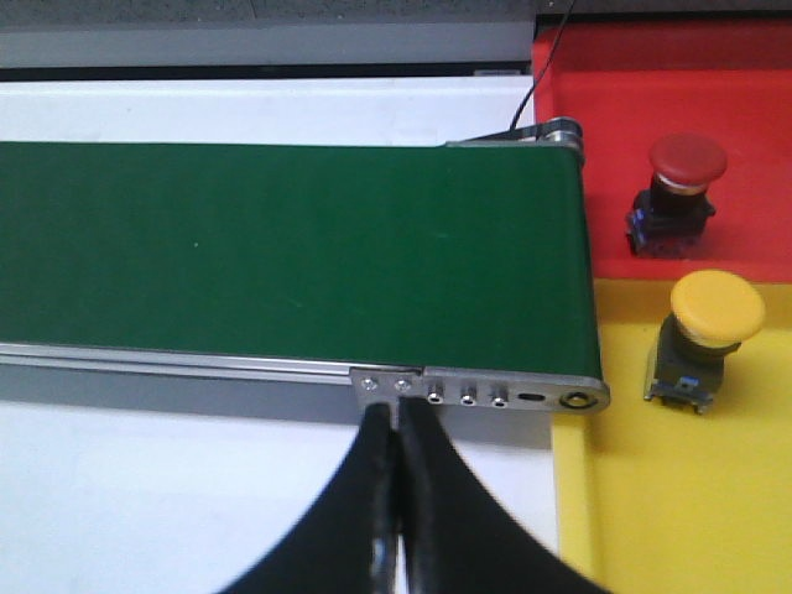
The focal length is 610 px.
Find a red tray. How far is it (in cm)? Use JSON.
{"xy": [639, 83], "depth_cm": 48.5}
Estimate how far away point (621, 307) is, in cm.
35.1
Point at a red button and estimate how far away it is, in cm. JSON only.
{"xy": [688, 160], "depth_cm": 32.3}
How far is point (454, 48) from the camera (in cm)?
51.2
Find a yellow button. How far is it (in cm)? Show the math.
Pixel: (719, 309)
Endpoints: (677, 317), (759, 295)
Apparent span = √((759 - 677)² + (317 - 295)²) = 85 px
True span ≈ 3.7 cm
Distance = focal length · true span / apparent span = 610 · 3.7 / 85 = 26.6 cm
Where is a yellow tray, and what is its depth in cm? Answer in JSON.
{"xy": [675, 498], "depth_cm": 29.5}
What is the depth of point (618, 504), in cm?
29.5
